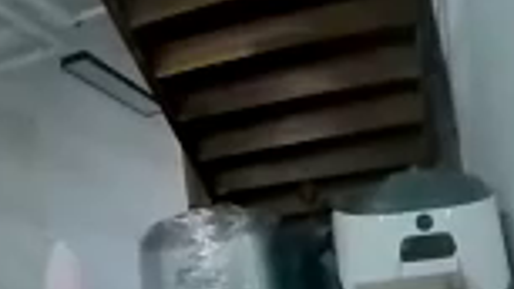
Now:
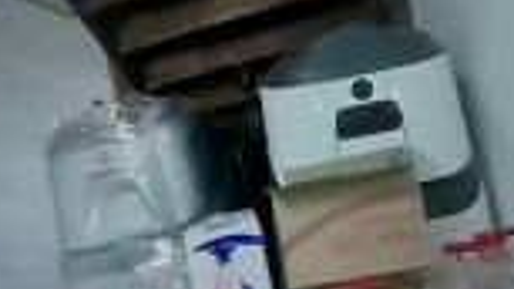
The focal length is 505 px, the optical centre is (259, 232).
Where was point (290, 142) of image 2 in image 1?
[360, 261]
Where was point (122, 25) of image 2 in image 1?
[206, 137]
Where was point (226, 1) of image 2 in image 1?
[298, 126]
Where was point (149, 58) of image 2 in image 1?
[225, 167]
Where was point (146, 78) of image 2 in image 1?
[218, 183]
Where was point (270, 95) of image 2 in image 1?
[344, 219]
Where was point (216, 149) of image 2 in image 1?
[283, 254]
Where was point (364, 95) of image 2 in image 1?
[425, 227]
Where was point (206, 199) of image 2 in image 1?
out of view
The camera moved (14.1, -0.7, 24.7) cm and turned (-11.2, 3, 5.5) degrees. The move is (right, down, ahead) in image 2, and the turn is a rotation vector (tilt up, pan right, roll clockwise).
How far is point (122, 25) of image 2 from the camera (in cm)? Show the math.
Match in image 1: (206, 137)
Lens distortion: too large to triangulate
Depth ≈ 217.5 cm
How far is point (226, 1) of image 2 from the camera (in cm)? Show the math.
Match in image 1: (298, 126)
Lens distortion: too large to triangulate
Depth ≈ 207.6 cm
